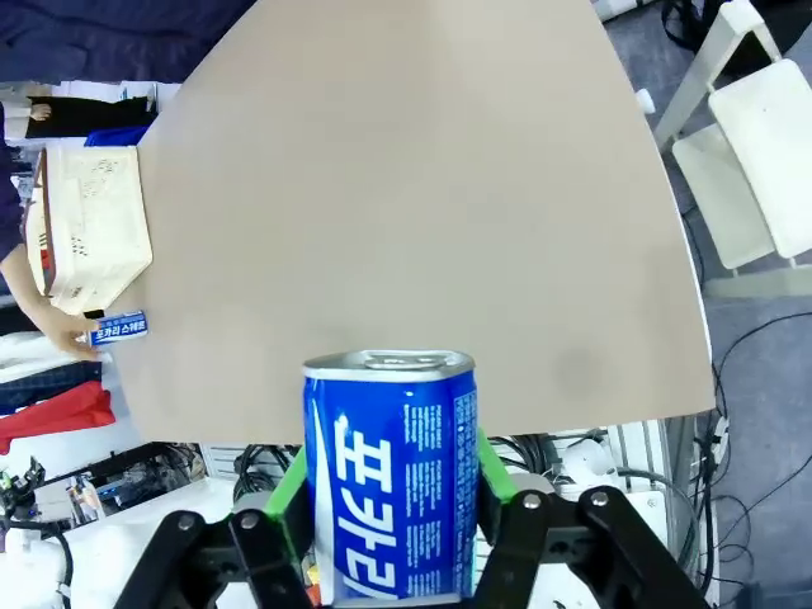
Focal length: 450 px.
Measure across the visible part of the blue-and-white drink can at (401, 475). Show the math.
Actual span: about 4.3 cm
Edge pixels: (307, 479), (477, 473)
Span in the image = sqrt((477 - 307)^2 + (479 - 473)^2) = 170 px
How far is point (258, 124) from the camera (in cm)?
52.4
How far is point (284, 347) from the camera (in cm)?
55.8
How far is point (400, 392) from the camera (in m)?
0.098
